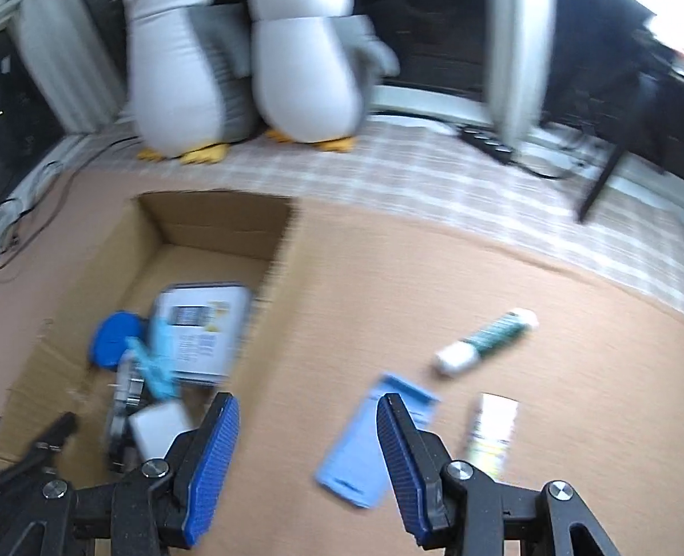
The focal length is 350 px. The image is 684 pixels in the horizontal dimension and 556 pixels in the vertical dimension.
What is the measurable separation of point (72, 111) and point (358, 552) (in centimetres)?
81.2

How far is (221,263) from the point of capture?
0.921 ft

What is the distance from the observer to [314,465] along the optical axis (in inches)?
7.38

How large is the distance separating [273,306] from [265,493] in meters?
0.113

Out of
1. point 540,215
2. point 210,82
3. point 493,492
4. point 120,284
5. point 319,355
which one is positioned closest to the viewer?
point 493,492

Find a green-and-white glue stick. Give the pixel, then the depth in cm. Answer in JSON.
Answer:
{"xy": [488, 343], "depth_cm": 20.7}

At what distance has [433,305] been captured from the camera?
0.243m

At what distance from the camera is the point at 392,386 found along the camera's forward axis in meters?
0.210

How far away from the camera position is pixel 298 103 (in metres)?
0.320

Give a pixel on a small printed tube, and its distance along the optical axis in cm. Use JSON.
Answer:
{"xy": [491, 432], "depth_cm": 17.8}

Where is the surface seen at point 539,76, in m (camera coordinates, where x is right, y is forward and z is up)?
(0.204, 0.275, 0.208)

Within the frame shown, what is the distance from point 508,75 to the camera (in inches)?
11.33

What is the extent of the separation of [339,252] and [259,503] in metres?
0.191

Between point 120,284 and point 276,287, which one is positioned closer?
point 276,287

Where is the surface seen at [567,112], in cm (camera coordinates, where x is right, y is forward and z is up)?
(25.8, 30.8, 19.1)

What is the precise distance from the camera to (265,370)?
0.676 ft

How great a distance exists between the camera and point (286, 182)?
34.3cm

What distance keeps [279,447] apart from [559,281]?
0.782ft
